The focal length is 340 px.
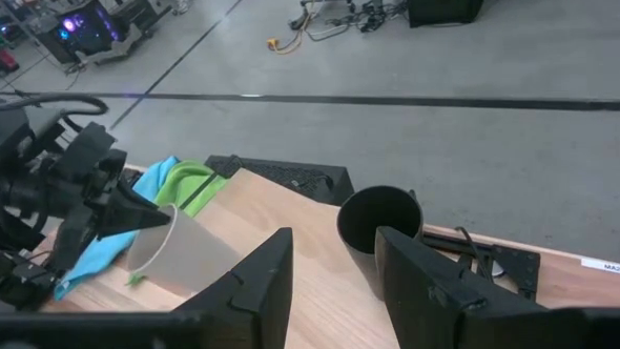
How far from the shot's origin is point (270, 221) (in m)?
0.52

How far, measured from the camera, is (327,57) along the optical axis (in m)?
2.84

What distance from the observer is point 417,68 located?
2.34 metres

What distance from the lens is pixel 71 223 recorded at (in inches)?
12.12

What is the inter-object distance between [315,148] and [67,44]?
4.57m

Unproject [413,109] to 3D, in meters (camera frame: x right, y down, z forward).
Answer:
(0.623, -0.389, 2.083)

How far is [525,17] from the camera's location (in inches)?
92.40

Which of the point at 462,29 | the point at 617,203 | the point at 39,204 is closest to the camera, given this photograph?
the point at 39,204

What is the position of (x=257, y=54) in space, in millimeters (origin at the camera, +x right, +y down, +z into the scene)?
(-500, -1150, 3277)

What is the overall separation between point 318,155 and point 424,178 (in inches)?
25.36

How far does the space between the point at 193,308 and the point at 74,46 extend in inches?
234.58

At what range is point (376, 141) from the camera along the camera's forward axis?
6.564ft

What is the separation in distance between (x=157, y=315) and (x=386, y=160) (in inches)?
74.80

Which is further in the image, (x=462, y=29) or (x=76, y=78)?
(x=76, y=78)

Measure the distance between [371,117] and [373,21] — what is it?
3.986 feet

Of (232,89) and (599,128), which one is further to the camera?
(232,89)

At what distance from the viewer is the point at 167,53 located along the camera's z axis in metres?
4.12

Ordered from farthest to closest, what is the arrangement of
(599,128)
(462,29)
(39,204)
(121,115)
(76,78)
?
(76,78), (121,115), (462,29), (599,128), (39,204)

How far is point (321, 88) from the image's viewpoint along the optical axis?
2.56 m

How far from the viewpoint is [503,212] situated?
1.47 meters

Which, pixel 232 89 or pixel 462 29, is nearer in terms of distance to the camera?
pixel 462 29

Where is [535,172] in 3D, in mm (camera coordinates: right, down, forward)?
(1016, -6, 1554)

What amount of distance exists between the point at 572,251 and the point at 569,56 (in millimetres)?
1283
